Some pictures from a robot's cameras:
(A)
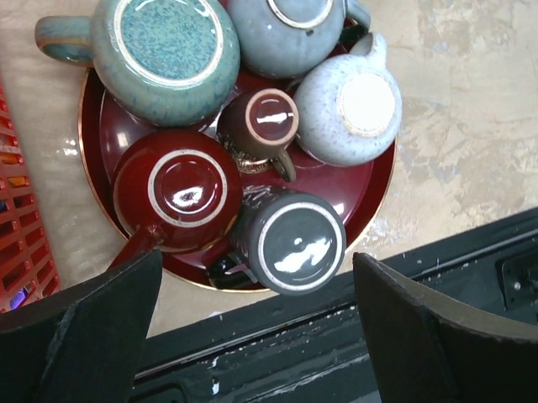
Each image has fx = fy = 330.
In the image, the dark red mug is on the left.
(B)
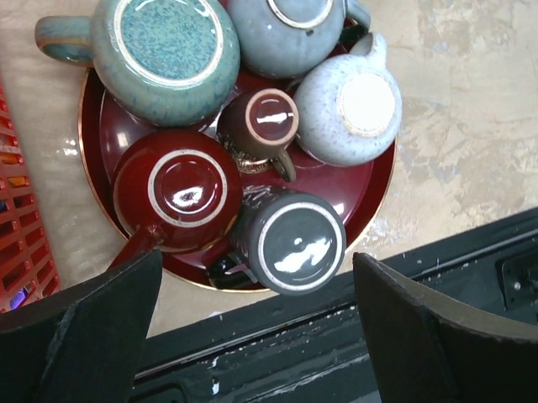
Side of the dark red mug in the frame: left.
